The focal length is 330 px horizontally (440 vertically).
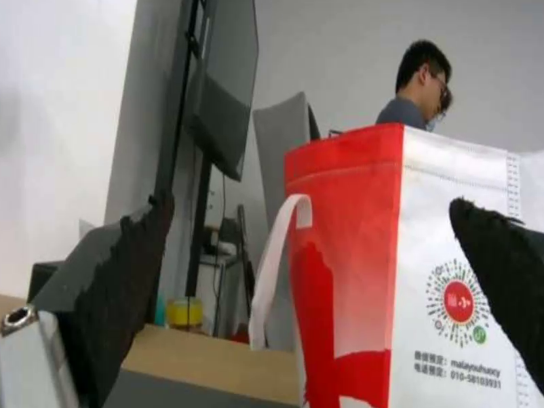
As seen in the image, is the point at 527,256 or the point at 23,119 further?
the point at 23,119

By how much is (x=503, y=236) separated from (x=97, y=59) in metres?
0.983

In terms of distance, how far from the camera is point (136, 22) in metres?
0.889

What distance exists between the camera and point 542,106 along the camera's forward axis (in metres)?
2.812

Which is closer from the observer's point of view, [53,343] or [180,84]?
[53,343]

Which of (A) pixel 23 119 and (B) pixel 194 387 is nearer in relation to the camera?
(B) pixel 194 387

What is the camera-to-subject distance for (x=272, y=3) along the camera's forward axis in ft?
10.302

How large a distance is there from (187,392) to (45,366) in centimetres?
51.1

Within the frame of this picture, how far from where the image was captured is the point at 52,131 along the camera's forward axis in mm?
872

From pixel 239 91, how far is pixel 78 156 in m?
0.628

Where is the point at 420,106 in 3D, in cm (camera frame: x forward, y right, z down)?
(131.3, 60.2, -29.6)

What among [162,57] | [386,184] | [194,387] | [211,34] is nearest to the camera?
[386,184]

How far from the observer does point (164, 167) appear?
3.329 ft

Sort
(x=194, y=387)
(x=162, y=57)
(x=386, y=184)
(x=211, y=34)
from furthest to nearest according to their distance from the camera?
(x=162, y=57) → (x=211, y=34) → (x=194, y=387) → (x=386, y=184)

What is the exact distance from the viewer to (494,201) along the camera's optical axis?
0.653 feet

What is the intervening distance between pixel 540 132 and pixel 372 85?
1.498 m

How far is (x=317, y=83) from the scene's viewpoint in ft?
9.999

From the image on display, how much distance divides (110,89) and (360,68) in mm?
2578

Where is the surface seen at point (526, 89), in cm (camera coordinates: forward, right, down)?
(283.9, 226.3, -77.0)

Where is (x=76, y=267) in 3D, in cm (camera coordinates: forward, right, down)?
(8.9, -5.2, 1.3)

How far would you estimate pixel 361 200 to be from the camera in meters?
0.210

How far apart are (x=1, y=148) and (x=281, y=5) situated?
2728 millimetres

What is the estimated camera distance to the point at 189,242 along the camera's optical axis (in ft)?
4.753
